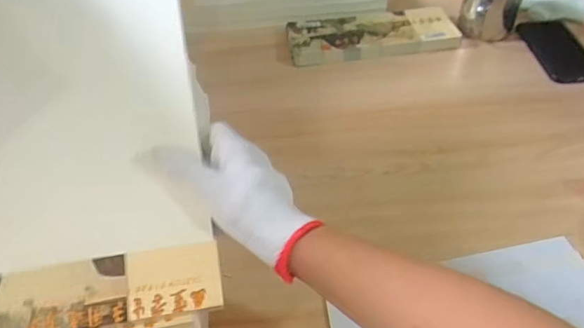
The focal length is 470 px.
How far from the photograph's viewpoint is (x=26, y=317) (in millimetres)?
305

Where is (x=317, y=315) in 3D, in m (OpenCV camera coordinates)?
(0.025, 0.145, 0.453)

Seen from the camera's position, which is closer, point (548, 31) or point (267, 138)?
point (267, 138)

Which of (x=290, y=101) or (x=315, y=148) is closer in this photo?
(x=315, y=148)

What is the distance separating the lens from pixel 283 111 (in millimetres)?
671

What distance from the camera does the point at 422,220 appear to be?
534mm

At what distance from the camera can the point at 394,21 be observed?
77.8cm

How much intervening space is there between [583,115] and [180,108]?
55.2 cm

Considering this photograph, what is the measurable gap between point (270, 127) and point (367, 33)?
9.50 inches

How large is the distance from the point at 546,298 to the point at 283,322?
0.886 ft

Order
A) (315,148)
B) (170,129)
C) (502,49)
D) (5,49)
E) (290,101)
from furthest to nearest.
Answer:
1. (502,49)
2. (290,101)
3. (315,148)
4. (5,49)
5. (170,129)

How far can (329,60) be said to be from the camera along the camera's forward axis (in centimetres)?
72.1

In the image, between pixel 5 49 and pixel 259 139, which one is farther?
pixel 259 139

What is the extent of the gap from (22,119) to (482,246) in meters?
0.480

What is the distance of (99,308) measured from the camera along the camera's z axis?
0.314 meters

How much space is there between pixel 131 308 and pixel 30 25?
30.7cm

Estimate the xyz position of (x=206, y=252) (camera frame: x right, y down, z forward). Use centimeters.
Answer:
(-6.1, 6.3, 33.3)

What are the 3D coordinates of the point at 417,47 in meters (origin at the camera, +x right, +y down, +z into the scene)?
(0.198, -0.184, 0.744)

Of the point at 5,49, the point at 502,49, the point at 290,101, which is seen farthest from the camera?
the point at 502,49

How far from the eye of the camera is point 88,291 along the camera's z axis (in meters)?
0.316

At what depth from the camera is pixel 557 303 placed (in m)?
0.482

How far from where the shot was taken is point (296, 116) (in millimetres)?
664
